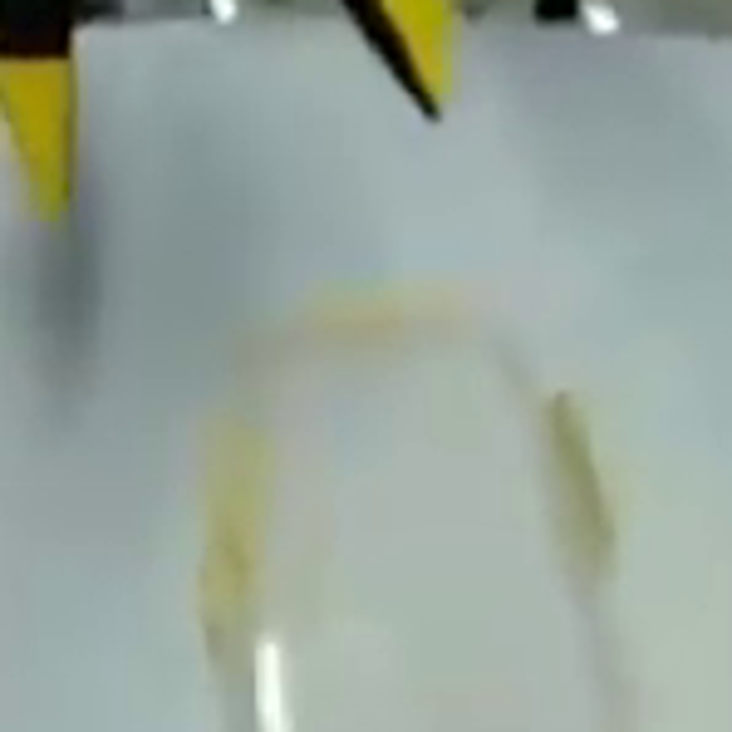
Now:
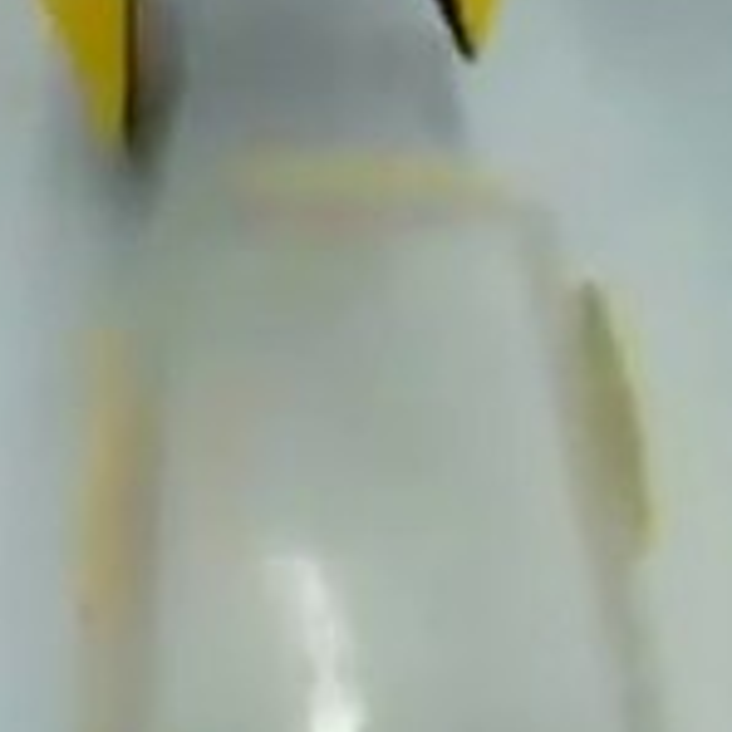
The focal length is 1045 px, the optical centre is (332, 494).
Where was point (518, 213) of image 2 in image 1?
[494, 340]
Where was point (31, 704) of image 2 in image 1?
[158, 709]
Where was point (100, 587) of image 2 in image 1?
[204, 622]
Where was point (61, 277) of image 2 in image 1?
[139, 386]
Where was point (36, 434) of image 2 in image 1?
[137, 509]
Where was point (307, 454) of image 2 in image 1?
[351, 524]
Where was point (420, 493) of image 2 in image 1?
[437, 551]
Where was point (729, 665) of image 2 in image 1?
[671, 669]
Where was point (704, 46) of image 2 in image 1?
[634, 196]
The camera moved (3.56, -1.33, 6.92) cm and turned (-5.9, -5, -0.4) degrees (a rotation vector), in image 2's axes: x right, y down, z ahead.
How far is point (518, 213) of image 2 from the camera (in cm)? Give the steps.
Same point in image 1: (494, 340)
Lens distortion: too large to triangulate
Estimated depth ≈ 26.2 cm
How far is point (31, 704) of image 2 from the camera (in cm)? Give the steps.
Same point in image 1: (158, 709)
Lens distortion: too large to triangulate
Estimated depth ≈ 18.8 cm
